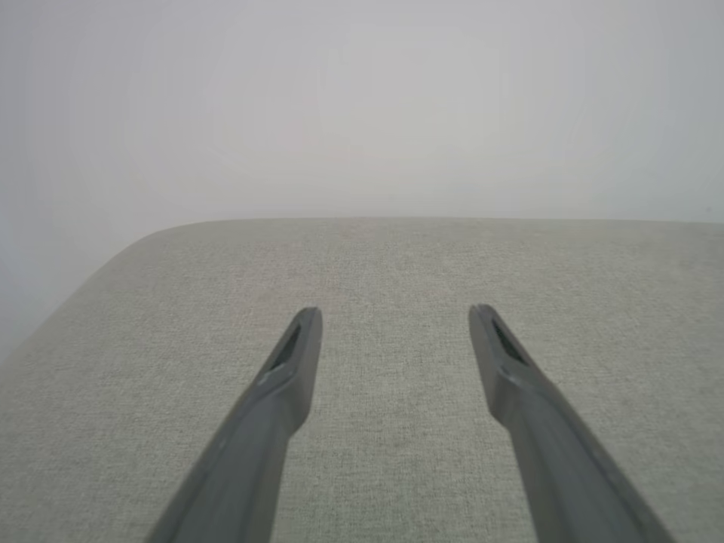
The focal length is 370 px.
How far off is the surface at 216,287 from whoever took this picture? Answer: 33.0cm
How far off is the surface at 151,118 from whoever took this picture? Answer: 49.1cm
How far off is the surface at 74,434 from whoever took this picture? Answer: 22.3cm
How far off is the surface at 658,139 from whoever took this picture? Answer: 50.2cm
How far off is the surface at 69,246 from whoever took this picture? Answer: 57.8cm
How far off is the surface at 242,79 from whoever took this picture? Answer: 47.1cm
